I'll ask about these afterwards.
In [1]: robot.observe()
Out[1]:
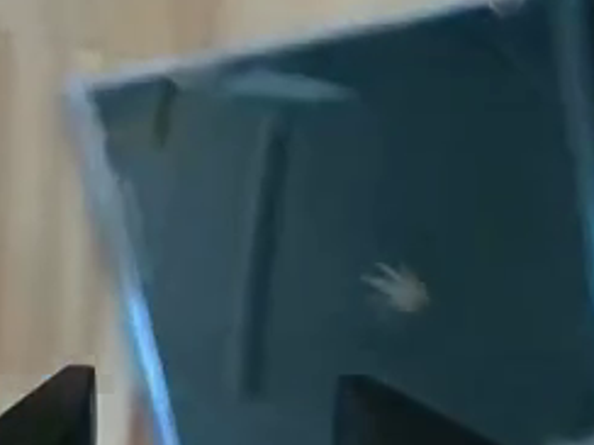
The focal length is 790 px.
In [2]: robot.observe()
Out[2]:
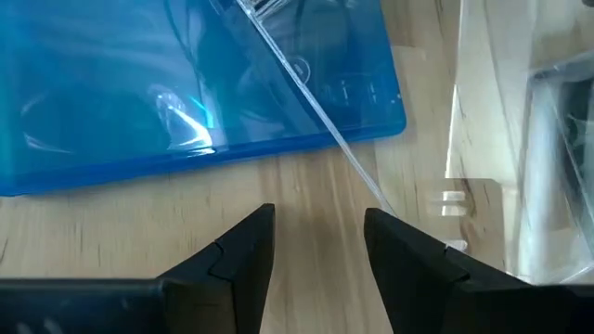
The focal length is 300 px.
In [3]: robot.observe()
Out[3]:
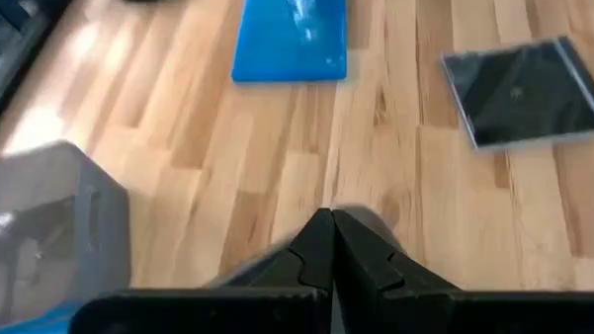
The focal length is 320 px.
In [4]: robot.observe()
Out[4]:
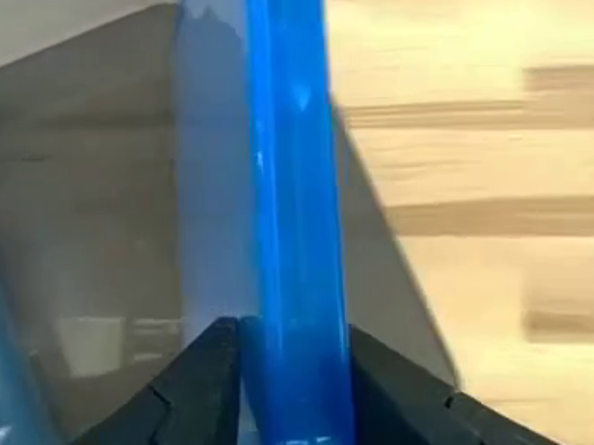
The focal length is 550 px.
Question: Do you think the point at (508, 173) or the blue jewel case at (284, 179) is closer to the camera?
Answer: blue jewel case at (284, 179)

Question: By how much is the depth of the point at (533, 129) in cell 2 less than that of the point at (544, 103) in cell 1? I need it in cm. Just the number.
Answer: 6.5

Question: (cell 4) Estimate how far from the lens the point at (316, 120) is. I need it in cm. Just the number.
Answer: 9.1

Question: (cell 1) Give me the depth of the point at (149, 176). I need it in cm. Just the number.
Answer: 16.0

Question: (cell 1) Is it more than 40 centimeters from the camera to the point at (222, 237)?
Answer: no

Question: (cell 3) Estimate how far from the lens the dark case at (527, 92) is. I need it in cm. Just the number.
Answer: 33.9

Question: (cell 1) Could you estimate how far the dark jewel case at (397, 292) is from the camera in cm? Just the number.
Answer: 19.8

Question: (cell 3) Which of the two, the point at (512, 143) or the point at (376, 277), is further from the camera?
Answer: point at (512, 143)

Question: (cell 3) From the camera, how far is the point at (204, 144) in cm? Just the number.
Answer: 35.8

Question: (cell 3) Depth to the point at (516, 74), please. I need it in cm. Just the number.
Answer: 34.9

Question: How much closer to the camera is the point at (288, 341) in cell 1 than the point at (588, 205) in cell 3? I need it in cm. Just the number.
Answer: 10.3

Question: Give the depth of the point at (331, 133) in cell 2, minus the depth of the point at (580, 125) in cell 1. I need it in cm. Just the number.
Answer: -11.7

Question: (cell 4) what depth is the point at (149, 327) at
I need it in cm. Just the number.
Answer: 21.4

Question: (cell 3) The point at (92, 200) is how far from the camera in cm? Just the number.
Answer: 27.8

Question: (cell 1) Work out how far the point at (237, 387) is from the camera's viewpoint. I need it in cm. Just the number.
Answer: 17.3

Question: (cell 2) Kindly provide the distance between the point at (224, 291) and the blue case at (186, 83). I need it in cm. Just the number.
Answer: 7.6

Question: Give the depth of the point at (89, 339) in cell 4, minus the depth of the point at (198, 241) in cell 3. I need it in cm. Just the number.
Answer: -10.3

